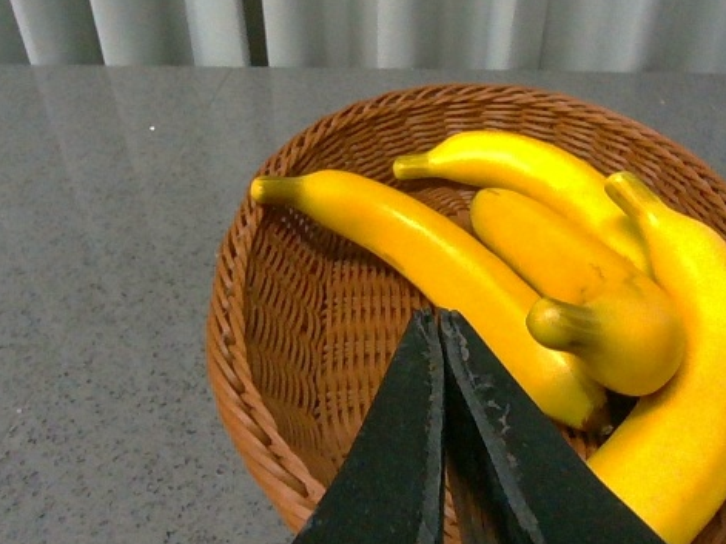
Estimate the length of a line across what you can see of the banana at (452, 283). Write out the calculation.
Actual size ~ 17.4 cm
Edges: (305, 175), (604, 394)
Size in the image = sqrt((604 - 305)**2 + (394 - 175)**2) = 371 px
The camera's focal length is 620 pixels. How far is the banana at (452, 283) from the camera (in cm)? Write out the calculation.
Distance from the camera = focal length * actual size / size in the image = 620 * 17.4 / 371 = 29.1 cm
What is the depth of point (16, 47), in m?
0.674
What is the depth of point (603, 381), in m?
0.217
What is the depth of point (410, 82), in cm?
61.1
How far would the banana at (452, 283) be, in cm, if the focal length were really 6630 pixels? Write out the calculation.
Distance from the camera = focal length * actual size / size in the image = 6630 * 17.4 / 371 = 310.9 cm
